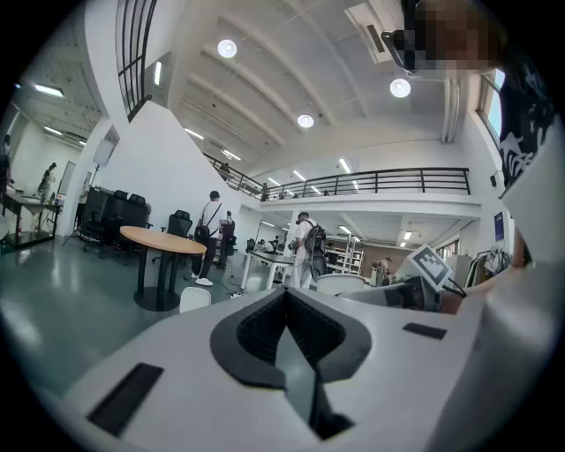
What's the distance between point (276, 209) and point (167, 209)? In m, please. About 3.66 m.
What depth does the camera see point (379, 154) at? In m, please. About 3.38 m.
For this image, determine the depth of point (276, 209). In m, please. About 5.24 m.
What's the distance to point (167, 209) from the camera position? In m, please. About 2.53 m.
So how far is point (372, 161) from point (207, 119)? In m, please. About 7.40 m.
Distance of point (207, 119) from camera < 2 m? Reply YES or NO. NO.
